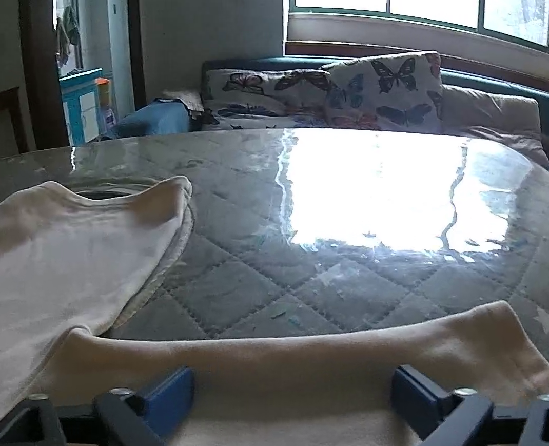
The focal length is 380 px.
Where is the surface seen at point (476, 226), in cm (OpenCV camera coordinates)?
(16.7, -0.2, 28.6)

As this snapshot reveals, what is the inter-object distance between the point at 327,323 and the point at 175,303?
86 millimetres

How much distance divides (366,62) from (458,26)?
1270 millimetres

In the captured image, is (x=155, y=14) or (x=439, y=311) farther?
(x=155, y=14)

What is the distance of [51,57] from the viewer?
203.7 cm

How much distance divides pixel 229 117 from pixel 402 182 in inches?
54.37

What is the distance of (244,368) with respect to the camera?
145 mm

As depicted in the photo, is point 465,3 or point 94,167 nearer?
point 94,167

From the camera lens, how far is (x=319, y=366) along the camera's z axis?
14.6 centimetres

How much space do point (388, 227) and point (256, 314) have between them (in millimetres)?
136

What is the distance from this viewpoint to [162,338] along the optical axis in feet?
0.603

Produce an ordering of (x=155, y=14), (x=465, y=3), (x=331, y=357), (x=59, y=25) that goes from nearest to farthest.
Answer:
(x=331, y=357) < (x=155, y=14) < (x=465, y=3) < (x=59, y=25)

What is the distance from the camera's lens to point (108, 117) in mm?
3441

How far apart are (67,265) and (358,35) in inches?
98.37

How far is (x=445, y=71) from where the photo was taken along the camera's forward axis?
69.35 inches

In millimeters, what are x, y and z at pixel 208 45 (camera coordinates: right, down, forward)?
(-350, -945, 1850)

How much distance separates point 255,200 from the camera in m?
0.328

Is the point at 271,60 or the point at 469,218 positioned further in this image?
the point at 271,60

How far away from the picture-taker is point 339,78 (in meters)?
1.653

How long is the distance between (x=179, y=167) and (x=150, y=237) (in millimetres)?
158

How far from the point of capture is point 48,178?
0.436 metres

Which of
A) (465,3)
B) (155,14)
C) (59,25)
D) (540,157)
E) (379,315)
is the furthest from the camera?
(59,25)

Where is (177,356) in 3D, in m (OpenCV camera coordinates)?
(-0.041, 0.054, 0.148)
